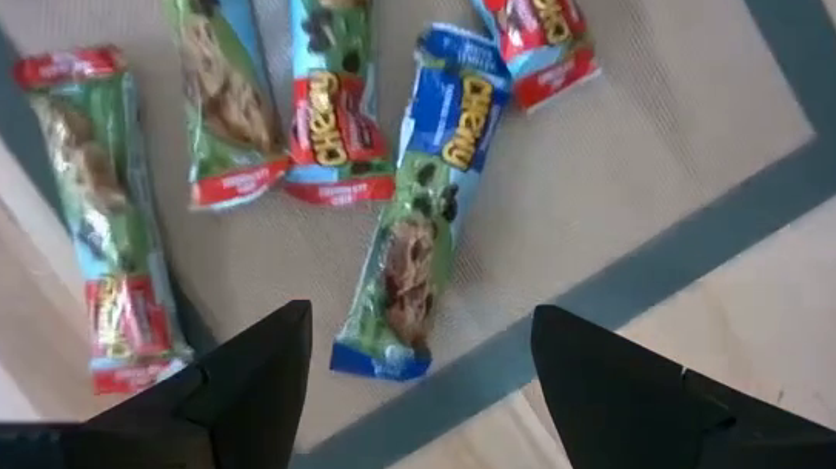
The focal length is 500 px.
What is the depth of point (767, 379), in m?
0.219
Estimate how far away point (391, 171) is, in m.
0.196
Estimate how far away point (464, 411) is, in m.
0.219
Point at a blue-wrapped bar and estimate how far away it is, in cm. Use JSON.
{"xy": [430, 192], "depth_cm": 19.3}
